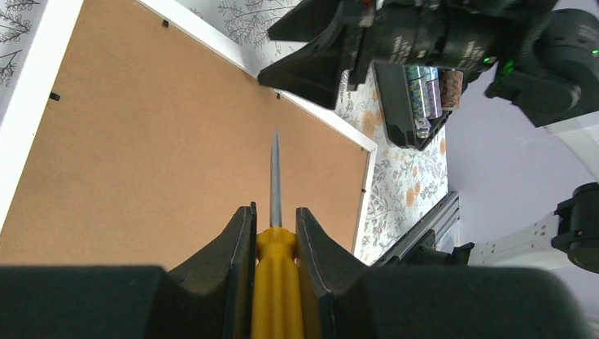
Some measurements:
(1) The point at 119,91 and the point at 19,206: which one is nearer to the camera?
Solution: The point at 19,206.
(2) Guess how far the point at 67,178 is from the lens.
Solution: 22.6cm.
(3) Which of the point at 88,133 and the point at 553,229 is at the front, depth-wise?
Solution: The point at 88,133.
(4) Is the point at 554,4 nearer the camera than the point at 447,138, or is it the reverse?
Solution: The point at 554,4.
